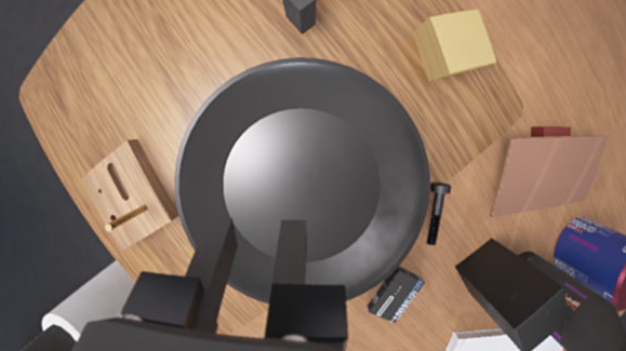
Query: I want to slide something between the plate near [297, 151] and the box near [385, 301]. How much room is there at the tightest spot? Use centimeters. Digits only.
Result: 0.9
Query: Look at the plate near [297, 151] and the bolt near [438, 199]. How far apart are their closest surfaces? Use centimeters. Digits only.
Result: 0.7
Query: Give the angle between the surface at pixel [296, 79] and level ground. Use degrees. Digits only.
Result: 25
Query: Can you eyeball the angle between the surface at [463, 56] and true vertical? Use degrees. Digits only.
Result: 90
